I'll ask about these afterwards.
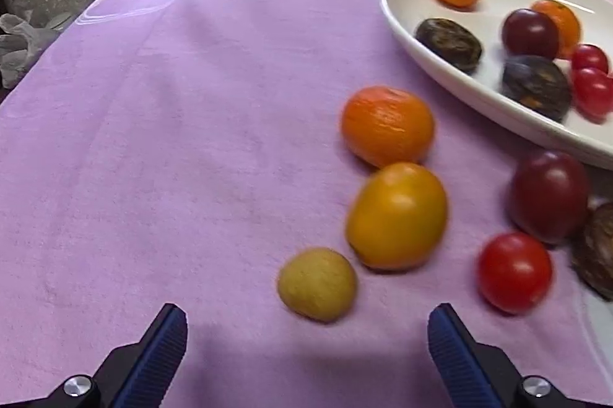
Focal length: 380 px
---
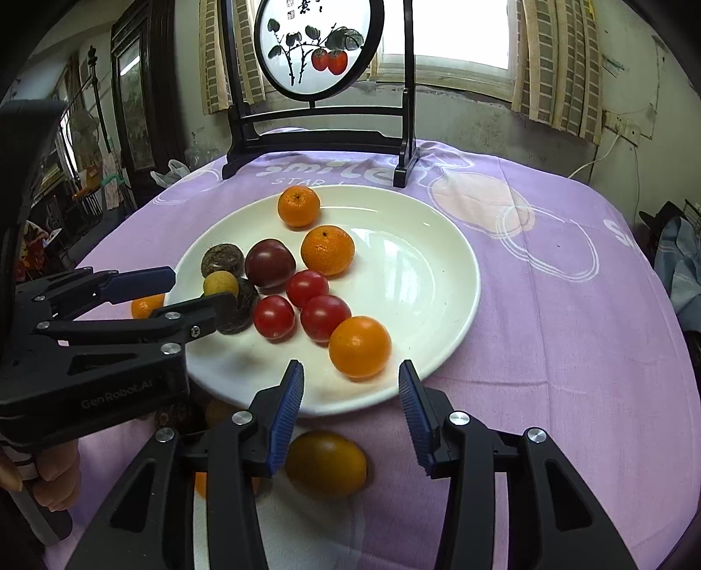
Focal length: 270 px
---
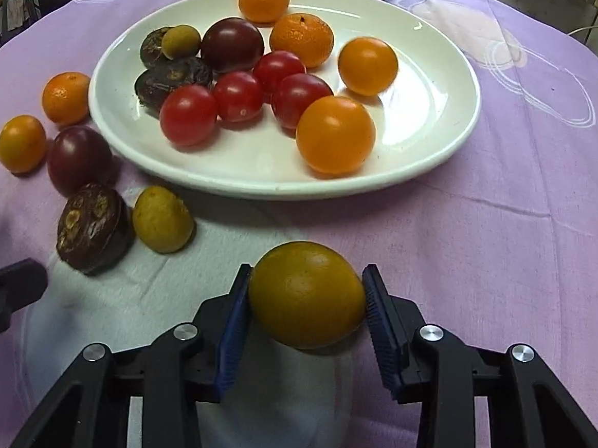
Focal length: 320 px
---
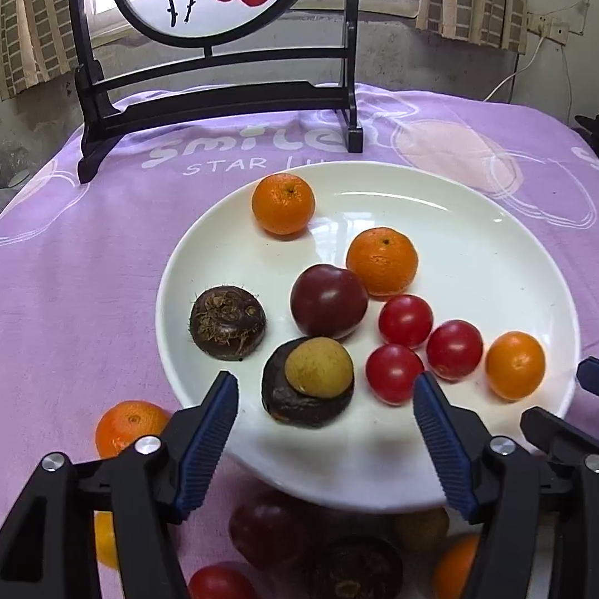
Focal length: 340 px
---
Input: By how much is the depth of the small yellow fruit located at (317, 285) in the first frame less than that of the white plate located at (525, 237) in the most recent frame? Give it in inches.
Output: 4 inches
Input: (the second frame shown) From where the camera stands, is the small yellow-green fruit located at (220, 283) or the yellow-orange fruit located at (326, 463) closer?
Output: the yellow-orange fruit
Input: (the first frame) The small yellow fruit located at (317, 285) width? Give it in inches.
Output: 1 inch
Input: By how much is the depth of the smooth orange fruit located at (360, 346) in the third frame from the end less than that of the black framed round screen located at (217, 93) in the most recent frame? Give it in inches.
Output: 9 inches
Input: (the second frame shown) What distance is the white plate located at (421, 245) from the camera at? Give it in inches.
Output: 10 inches
